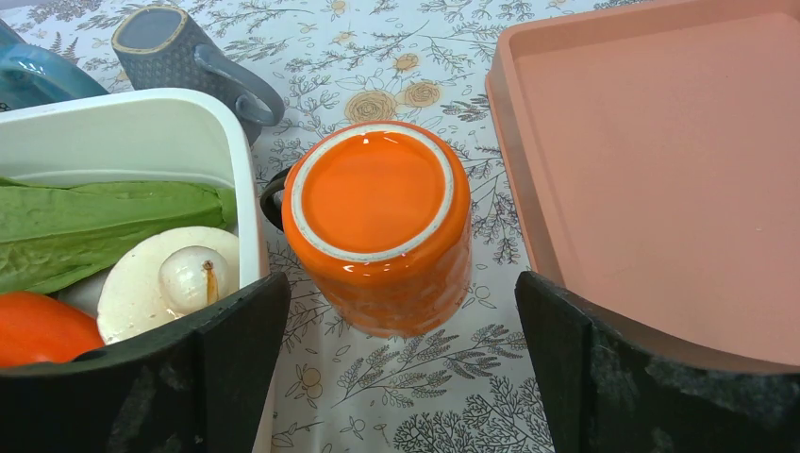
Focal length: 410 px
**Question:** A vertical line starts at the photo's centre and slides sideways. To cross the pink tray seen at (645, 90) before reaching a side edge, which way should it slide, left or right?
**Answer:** Right.

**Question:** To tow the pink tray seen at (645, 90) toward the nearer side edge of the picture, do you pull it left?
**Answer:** No.

